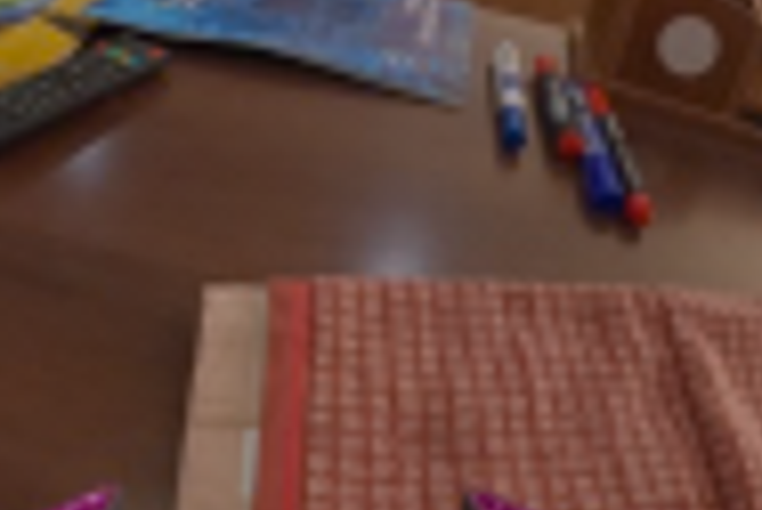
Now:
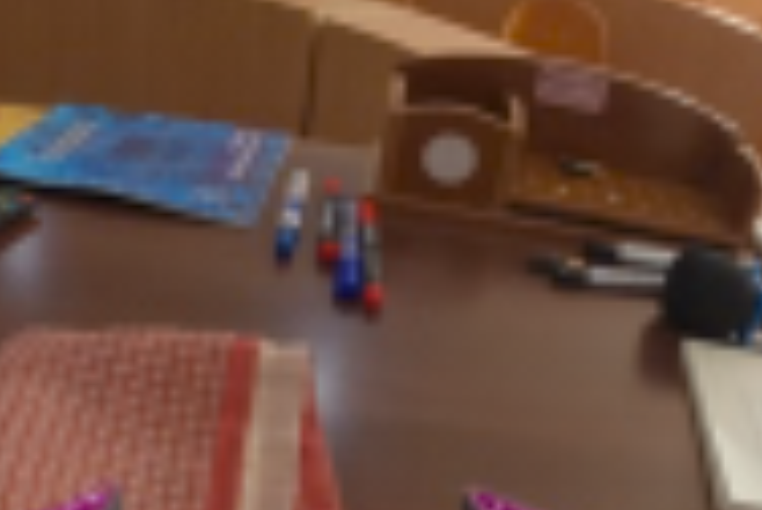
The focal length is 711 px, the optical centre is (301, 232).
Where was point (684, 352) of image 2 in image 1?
out of view
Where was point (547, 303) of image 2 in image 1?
out of view
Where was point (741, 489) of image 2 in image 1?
out of view
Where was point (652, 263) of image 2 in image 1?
out of view
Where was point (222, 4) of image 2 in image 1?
out of view
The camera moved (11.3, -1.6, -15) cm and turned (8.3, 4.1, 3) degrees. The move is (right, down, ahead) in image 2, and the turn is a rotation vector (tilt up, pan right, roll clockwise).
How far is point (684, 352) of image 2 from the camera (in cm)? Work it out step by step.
Same point in image 1: out of view, so can't triangulate
Depth by eye: about 51.7 cm
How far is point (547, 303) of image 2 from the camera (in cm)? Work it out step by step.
Same point in image 1: out of view, so can't triangulate
Depth by eye: about 56.7 cm
